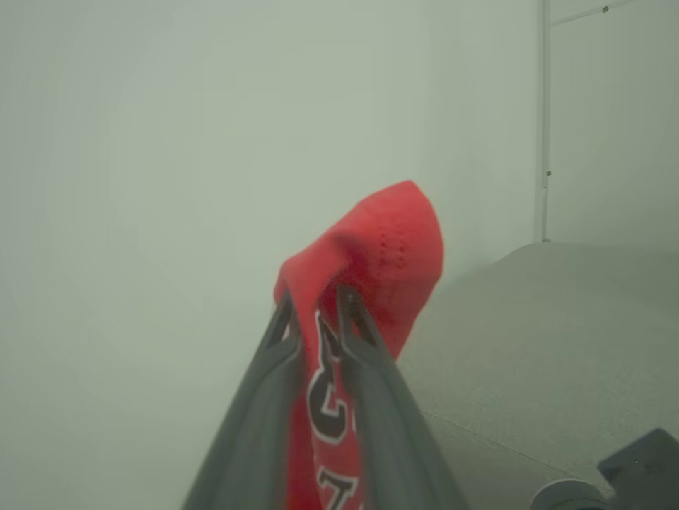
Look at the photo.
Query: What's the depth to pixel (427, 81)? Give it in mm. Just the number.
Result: 898
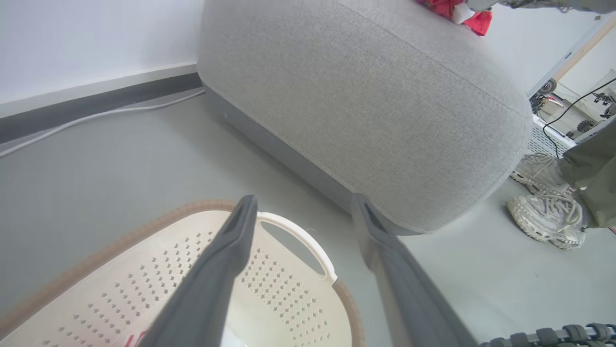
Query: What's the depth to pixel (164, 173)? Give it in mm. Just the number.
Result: 429
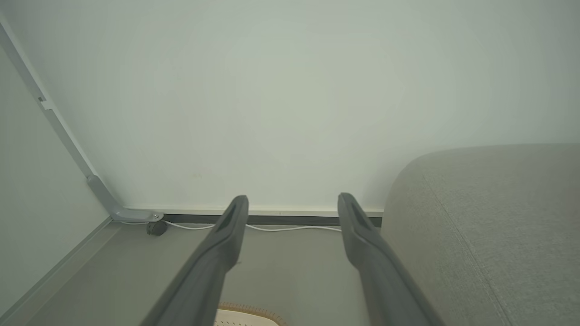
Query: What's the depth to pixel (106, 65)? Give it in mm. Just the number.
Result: 568
